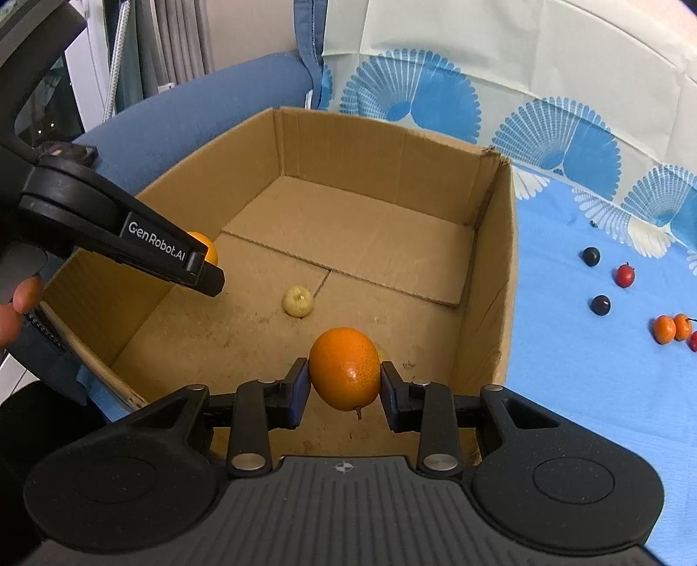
quick q: point (580, 379) under 0.1 m from the cam? Answer yes or no. No
Find the depth of point (83, 175). Around 0.070 m.
Find the distance between point (423, 295) and the camera. 0.286 m from the camera.
